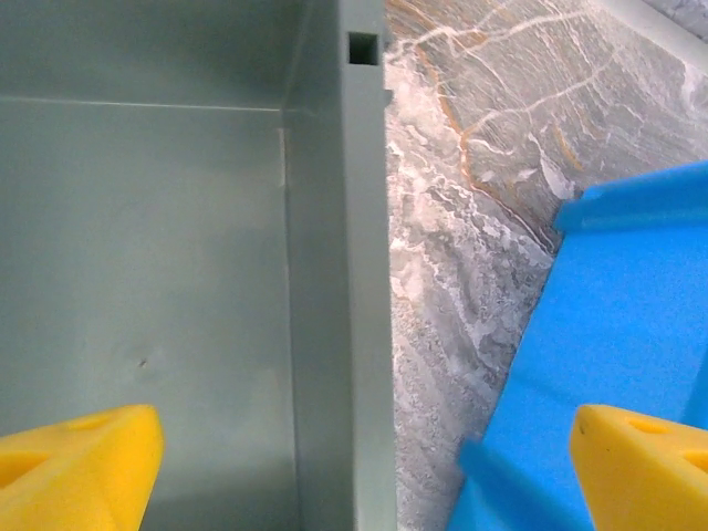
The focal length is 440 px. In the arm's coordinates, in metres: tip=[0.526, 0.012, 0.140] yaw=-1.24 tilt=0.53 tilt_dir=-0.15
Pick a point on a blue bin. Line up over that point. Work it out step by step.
Blue bin: at (615, 336)
Where the gripper would land: (363, 427)
Gap right in the image ~ 0.121 m
Gap up in the image ~ 0.007 m
Image right, in the arm's axes = (cos(yaw), sin(yaw)) = (cos(-1.24), sin(-1.24)) = (0.325, -0.946)
Image up, in the arm's axes = (-sin(yaw), cos(yaw)) = (0.946, 0.325)
Move = gap right * image right + gap up * image up = 0.121 * (0.325, -0.946) + 0.007 * (0.946, 0.325) = (0.046, -0.112) m
Target = tip + move = (0.526, 0.012) + (0.046, -0.112) = (0.572, -0.100) m
Distance to move = sqrt(0.046**2 + (-0.112)**2) = 0.121 m
Lined up before the move (within 0.02 m)? 0.121 >= 0.02, so no
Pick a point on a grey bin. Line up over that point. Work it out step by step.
Grey bin: at (195, 257)
Where the gripper would land: (363, 427)
Gap right in the image ~ -0.047 m
Gap up in the image ~ 0.041 m
Image right, in the arm's axes = (cos(yaw), sin(yaw)) = (cos(-1.24), sin(-1.24)) = (0.325, -0.946)
Image up, in the arm's axes = (-sin(yaw), cos(yaw)) = (0.946, 0.325)
Move = gap right * image right + gap up * image up = -0.047 * (0.325, -0.946) + 0.041 * (0.946, 0.325) = (0.024, 0.058) m
Target = tip + move = (0.526, 0.012) + (0.024, 0.058) = (0.550, 0.070) m
Distance to move = sqrt(0.024**2 + 0.058**2) = 0.063 m
Lined up before the move (within 0.02 m)? 0.063 >= 0.02, so no
